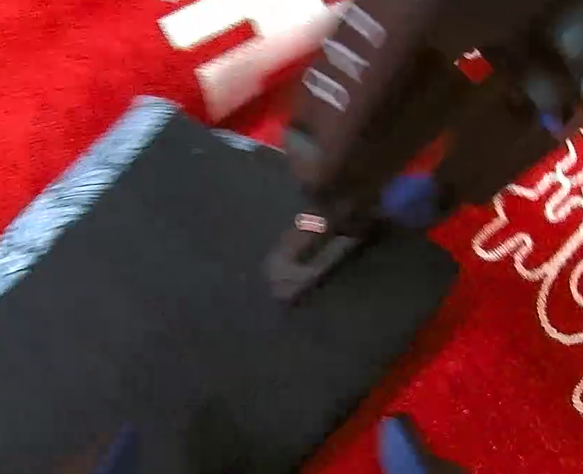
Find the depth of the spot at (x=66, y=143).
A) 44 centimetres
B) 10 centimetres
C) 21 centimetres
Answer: C
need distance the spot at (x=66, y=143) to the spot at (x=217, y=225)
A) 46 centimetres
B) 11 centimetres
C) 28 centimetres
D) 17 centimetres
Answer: B
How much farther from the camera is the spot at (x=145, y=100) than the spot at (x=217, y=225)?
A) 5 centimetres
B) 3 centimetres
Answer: A
